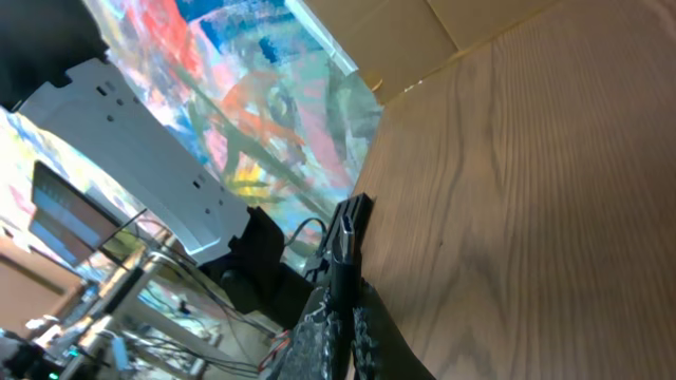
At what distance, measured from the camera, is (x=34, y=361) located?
41.44 inches

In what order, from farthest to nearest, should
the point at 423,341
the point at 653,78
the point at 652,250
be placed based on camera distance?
1. the point at 653,78
2. the point at 423,341
3. the point at 652,250

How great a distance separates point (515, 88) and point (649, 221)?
298mm

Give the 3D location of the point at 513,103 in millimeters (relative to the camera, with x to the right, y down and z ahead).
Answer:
(247, -116, 469)

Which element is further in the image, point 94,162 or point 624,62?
point 624,62

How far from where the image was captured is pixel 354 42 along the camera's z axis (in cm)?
77.5

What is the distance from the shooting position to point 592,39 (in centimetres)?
44.6

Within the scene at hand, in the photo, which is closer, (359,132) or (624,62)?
(624,62)

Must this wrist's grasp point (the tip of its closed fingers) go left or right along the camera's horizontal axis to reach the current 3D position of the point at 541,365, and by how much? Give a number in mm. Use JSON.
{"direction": "right", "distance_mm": 144}

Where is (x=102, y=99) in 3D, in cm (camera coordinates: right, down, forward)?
(-18.3, -7.0, 26.9)

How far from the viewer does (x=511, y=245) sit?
31.9 cm

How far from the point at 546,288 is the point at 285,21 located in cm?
77.3

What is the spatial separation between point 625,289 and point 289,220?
3.997ft

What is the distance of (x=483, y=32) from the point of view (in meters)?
0.671

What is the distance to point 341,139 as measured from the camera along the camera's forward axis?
39.52 inches

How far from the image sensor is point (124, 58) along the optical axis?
105.7 centimetres

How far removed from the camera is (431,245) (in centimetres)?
39.5

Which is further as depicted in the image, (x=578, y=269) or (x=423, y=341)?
(x=423, y=341)

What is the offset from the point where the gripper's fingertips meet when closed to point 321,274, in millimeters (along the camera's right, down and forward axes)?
(-17, 80, 359)

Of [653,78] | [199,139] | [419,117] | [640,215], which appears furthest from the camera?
[199,139]

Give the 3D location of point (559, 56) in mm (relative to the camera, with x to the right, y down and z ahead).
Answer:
(312, -183, 471)

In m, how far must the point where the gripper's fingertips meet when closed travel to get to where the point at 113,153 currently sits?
0.258

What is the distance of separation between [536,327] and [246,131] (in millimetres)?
1003

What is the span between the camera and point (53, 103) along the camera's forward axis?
0.801 feet

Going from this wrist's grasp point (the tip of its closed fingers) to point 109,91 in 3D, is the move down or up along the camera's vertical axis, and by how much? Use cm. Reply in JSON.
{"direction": "up", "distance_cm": 11.3}

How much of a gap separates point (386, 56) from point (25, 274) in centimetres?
390.8

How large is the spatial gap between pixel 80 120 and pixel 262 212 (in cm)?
18.5
